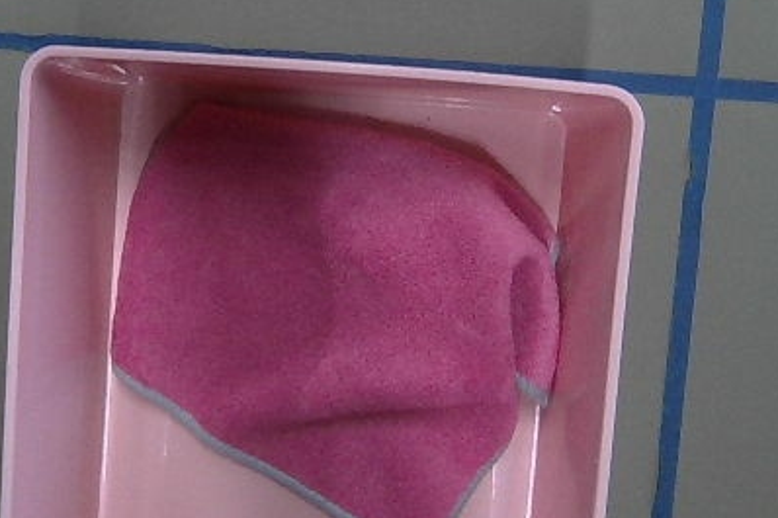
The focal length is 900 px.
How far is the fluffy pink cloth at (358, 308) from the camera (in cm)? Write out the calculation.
Physical size ≈ 22.1 cm
Edges: (144, 167), (516, 413)
Size in pixels = √((516 - 144)² + (413 - 167)²) = 446 px
Distance = focal length · physical size / size in pixels = 900 · 22.1 / 446 = 44.6 cm
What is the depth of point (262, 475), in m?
0.467
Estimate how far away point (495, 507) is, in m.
0.455
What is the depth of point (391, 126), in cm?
45.7
